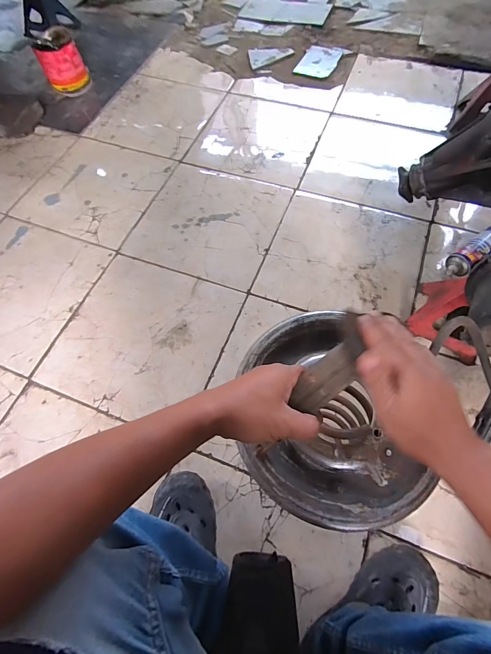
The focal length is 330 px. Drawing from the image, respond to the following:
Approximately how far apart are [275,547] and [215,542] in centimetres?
11.3

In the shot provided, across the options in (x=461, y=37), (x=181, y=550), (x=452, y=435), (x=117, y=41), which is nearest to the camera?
(x=452, y=435)

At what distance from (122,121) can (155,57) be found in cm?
43.0

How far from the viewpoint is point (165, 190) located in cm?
101.5

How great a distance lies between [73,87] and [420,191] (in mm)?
1340

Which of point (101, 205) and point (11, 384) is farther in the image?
point (101, 205)

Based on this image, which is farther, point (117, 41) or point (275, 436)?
point (117, 41)

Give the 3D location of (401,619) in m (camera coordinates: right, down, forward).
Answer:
(0.189, 0.355, 0.395)

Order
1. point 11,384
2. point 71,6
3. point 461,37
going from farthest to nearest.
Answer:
point 71,6 → point 461,37 → point 11,384

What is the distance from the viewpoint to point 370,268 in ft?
2.87

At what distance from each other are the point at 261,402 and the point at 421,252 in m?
0.80

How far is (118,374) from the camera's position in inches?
30.18

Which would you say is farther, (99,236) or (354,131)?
(354,131)

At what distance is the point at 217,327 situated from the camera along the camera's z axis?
811 millimetres

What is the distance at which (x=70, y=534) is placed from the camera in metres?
0.22

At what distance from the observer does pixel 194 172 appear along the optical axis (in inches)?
41.15

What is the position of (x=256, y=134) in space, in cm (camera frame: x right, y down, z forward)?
(3.8, -67.1, 113.4)

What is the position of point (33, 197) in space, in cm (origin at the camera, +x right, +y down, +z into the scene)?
(-66.2, -40.5, 101.6)

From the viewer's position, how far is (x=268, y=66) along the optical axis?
1286mm

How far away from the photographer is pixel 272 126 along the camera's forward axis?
114.1 centimetres

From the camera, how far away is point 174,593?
0.32m

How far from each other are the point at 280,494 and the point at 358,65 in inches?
60.45

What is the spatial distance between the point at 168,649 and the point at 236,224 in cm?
88.3
